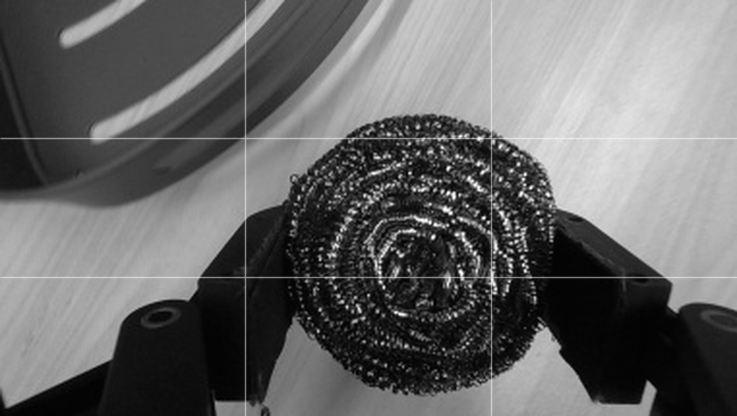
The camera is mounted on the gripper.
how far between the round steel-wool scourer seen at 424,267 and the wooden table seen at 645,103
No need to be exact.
roughly 14 cm

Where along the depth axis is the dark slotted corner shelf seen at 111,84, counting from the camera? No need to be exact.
roughly 17 cm

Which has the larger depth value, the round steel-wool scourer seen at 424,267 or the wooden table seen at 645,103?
the wooden table

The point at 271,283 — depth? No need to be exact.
roughly 8 cm

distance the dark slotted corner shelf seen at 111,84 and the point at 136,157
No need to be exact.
roughly 6 cm

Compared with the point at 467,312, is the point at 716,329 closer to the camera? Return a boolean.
true

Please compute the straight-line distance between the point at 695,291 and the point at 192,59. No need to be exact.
roughly 22 cm

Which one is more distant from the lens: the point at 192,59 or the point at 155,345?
the point at 192,59

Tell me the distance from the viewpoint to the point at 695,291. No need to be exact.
roughly 16 cm

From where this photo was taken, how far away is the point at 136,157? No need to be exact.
roughly 13 cm

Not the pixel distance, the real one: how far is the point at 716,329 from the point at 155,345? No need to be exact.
roughly 8 cm

